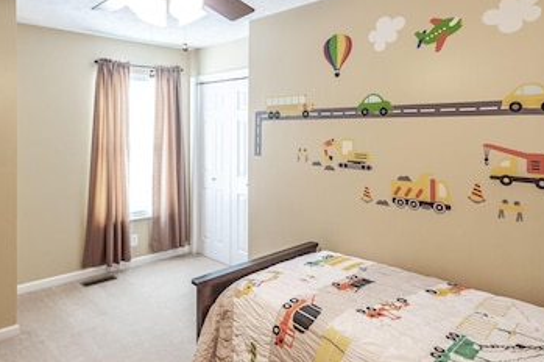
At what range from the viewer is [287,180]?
11.2ft

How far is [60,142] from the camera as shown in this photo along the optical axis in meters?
3.66

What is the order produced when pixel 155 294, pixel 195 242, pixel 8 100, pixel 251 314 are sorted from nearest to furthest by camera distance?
pixel 251 314 < pixel 8 100 < pixel 155 294 < pixel 195 242

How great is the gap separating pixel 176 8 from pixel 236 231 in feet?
10.2

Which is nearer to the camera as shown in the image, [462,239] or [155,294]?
[462,239]

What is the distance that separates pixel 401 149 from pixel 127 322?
8.04 feet

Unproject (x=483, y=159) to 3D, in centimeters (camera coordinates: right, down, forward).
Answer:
(116, -14, 243)

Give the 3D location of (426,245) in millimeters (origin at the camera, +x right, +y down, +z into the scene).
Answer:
(926, 376, 2697)

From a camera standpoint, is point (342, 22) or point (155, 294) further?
point (155, 294)

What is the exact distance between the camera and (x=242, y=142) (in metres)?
4.32

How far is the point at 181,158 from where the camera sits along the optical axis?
463 centimetres

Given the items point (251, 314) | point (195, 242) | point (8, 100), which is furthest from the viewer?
point (195, 242)

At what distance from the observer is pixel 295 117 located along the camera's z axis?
3309mm

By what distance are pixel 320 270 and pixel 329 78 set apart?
4.60ft

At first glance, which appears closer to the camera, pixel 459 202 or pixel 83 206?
pixel 459 202

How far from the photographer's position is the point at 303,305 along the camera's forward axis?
2117 mm

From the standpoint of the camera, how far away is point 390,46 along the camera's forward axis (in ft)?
8.86

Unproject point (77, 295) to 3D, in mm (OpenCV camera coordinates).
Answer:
(-1815, 1043, 3595)

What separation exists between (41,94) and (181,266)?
2360mm

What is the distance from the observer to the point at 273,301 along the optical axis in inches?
85.3

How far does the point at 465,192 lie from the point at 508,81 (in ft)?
2.15

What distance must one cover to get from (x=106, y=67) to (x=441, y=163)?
124 inches

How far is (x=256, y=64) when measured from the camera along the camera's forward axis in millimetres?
3516
